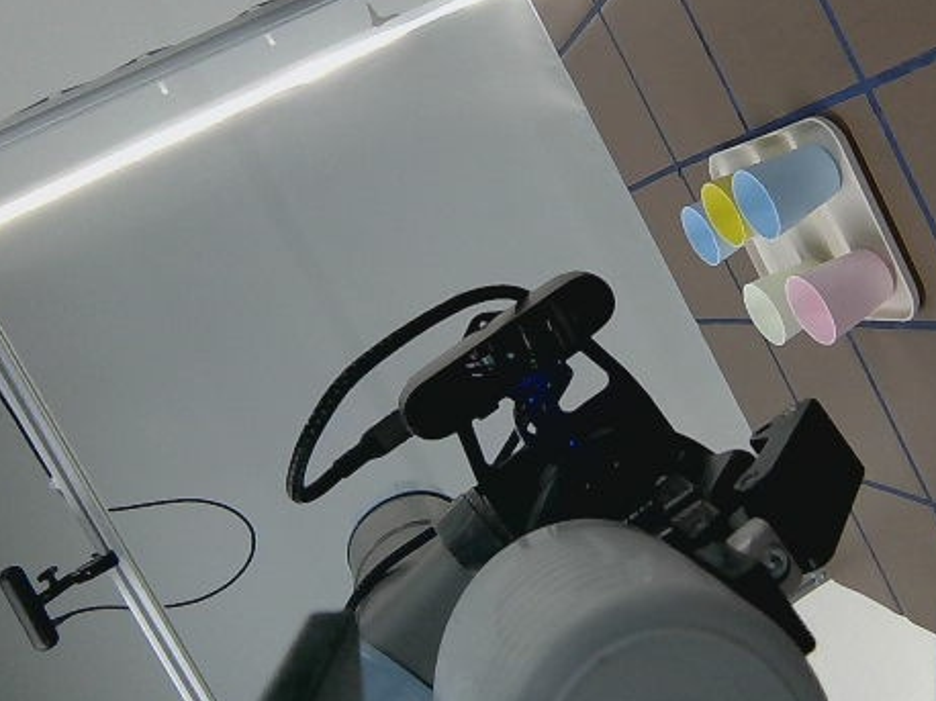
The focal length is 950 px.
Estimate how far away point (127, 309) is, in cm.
218.5
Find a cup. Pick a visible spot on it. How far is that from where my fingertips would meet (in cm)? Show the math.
Where the fingertips would meet: at (644, 626), depth ≈ 16.0 cm
Cup: at (830, 295), depth ≈ 90.0 cm
Ahead = object depth - fingertip depth = 90.0 - 16.0 = 74.0 cm
Right of the fingertips ≈ 23.1 cm
Down from the fingertips ≈ -4.7 cm
Straight-line distance = sqrt(ahead^2 + right^2 + down^2) = sqrt(74.0^2 + 23.1^2 + (-4.7)^2) = 77.7 cm
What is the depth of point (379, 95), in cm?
227.8
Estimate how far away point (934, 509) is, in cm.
109.1
